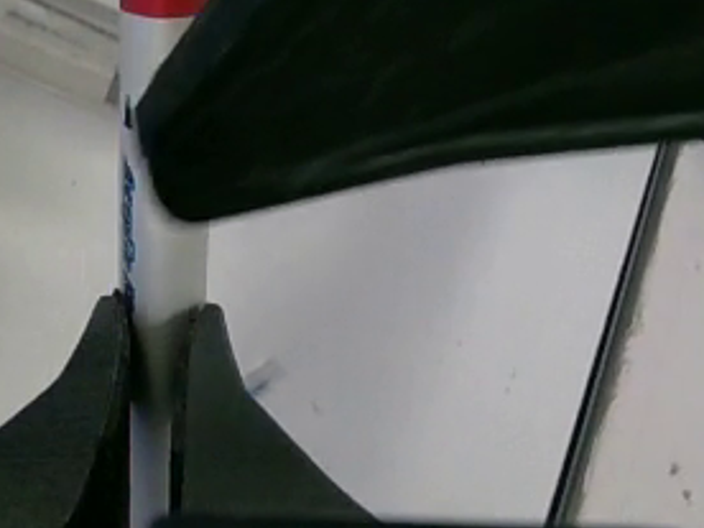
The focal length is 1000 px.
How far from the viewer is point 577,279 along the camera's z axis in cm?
48.7

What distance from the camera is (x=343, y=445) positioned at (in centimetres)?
42.7

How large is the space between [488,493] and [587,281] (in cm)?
11.3

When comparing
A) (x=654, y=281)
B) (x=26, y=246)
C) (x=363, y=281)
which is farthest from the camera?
(x=654, y=281)

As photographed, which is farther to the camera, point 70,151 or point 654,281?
point 654,281

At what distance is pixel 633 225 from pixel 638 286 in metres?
0.032

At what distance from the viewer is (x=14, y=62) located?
1.107ft

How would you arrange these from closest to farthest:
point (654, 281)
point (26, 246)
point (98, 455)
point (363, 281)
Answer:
point (98, 455), point (26, 246), point (363, 281), point (654, 281)

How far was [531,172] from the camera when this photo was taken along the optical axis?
495 millimetres

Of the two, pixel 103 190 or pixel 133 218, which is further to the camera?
pixel 103 190

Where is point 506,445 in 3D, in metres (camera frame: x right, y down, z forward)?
(0.065, 0.078, 0.451)

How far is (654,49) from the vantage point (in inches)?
4.08

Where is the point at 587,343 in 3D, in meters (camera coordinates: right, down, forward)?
(0.106, 0.035, 0.478)

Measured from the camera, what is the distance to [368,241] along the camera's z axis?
17.98 inches

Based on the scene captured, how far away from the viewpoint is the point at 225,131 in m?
0.090

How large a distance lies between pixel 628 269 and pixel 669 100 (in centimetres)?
40.7

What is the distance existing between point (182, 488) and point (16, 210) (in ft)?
1.154

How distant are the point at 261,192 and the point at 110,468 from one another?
2.9 centimetres

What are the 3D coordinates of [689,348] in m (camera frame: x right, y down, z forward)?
(0.154, 0.038, 0.490)

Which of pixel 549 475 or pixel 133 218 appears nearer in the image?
pixel 133 218

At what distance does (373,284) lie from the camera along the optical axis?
0.451 metres

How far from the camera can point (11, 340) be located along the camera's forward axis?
39.2 cm
